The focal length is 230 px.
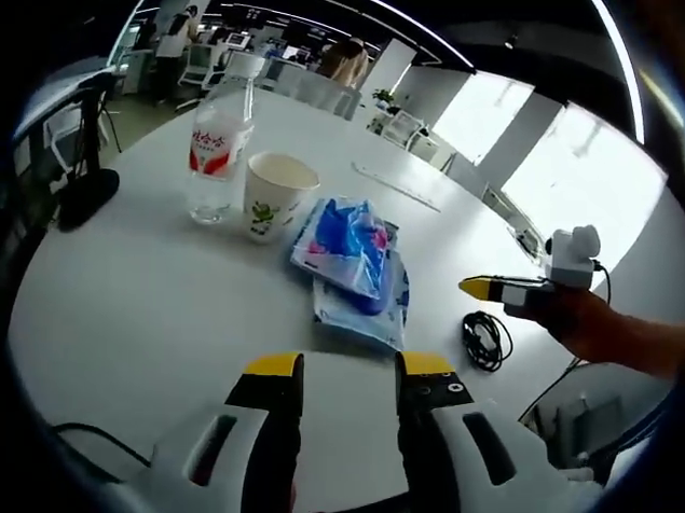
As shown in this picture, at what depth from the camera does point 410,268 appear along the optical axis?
0.342 meters

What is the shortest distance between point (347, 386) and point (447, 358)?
14.9 cm

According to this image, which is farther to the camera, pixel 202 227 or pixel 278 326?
pixel 202 227

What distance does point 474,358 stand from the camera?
0.264 metres

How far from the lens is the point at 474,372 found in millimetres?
250

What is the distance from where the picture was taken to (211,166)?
16.7 cm

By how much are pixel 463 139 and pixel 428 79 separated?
8.413 feet

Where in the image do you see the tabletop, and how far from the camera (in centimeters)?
[160, 289], 14.8 centimeters

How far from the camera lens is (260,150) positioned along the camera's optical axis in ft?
1.237

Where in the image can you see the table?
(139,322)

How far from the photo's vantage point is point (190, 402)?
108 mm

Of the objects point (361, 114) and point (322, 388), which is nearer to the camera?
point (322, 388)

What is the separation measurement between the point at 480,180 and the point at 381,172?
4.605 ft

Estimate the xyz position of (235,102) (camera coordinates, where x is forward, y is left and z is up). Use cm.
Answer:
(14.0, 8.9, 12.5)

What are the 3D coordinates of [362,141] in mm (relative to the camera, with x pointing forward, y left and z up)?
(738, -71, 409)

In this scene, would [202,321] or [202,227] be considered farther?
[202,227]

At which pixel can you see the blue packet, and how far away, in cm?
(355, 247), 22.8 cm

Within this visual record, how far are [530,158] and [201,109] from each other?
3368 mm

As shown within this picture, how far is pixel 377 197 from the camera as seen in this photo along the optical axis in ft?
1.502

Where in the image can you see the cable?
(484, 341)

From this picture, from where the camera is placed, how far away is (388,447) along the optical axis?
0.144m
